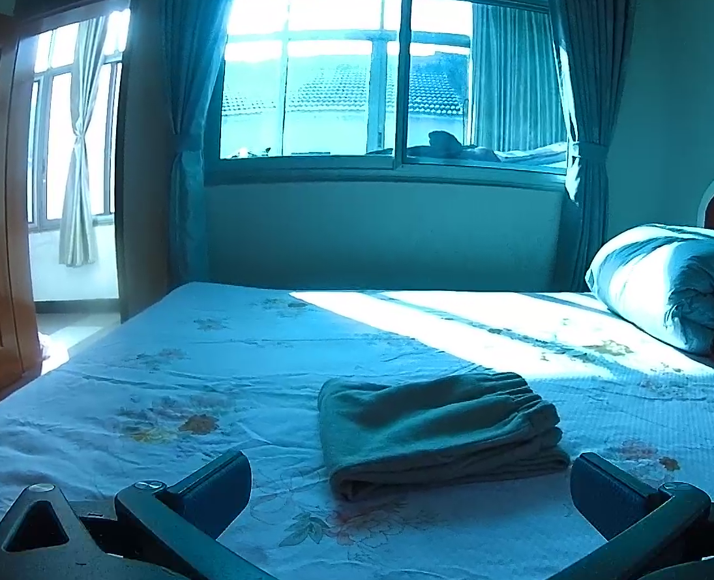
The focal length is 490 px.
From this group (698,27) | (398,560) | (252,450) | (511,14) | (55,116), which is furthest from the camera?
(55,116)

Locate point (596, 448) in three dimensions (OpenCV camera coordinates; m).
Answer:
(0.312, 0.205, 0.560)

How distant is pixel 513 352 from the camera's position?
0.953 m

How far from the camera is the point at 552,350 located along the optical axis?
96.1cm

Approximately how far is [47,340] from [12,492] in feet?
9.519

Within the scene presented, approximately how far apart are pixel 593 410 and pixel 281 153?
1832 mm

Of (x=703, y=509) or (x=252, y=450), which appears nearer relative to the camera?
(x=703, y=509)

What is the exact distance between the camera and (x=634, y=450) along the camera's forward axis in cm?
53.8

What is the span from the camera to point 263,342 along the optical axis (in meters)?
1.040

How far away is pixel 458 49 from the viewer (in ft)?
7.148

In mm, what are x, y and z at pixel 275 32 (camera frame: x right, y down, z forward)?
(-404, -1202, 2030)

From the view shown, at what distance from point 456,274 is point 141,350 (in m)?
1.389

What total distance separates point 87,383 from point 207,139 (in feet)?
4.823

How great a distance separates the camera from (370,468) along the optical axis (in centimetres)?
48.3

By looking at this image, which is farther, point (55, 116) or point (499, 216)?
point (55, 116)

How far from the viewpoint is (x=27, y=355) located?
2190mm

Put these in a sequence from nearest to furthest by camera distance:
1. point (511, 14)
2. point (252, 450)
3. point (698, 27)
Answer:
point (252, 450), point (698, 27), point (511, 14)

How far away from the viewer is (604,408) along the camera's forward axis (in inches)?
26.55

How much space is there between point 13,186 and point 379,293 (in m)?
2.043

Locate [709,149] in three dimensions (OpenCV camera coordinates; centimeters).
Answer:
(134.7, -59.7, 149.0)

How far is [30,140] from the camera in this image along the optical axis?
11.206 ft

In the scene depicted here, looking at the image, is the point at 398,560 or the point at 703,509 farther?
the point at 398,560

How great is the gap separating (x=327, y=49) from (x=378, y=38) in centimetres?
23.6
